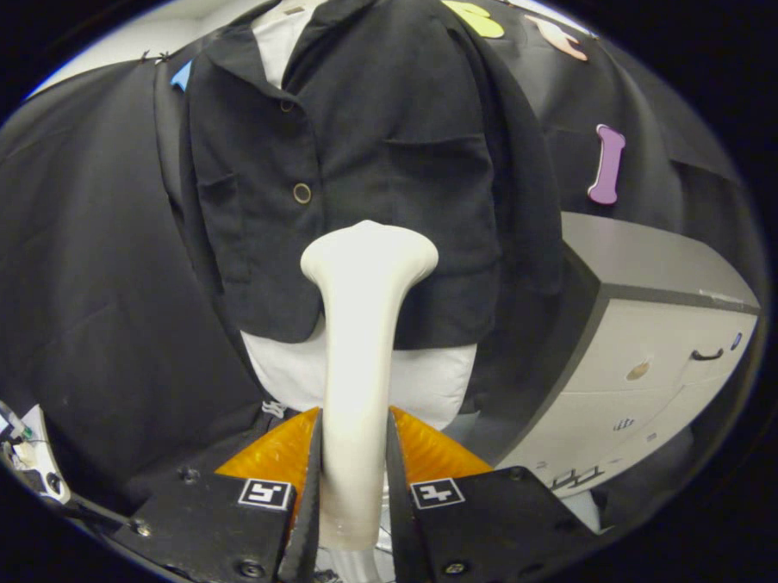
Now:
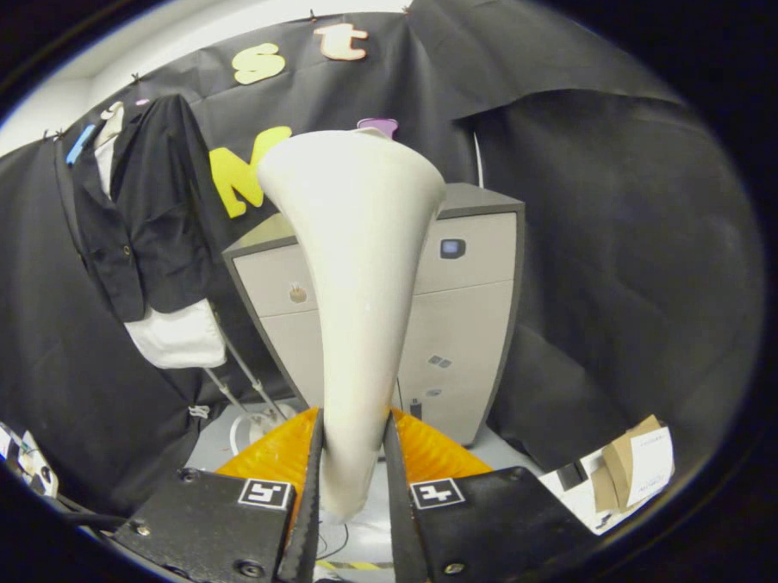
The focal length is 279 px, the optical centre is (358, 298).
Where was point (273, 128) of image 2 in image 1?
hidden
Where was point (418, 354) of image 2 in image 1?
hidden
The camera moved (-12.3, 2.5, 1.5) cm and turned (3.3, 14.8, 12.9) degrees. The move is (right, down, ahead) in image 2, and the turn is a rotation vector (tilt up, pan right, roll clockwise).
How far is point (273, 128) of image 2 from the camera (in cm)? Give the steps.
In image 1: hidden, so can't triangulate
Depth by eye ≈ 53.0 cm
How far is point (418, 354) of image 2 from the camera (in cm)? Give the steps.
In image 1: hidden, so can't triangulate
Depth by eye ≈ 31.5 cm
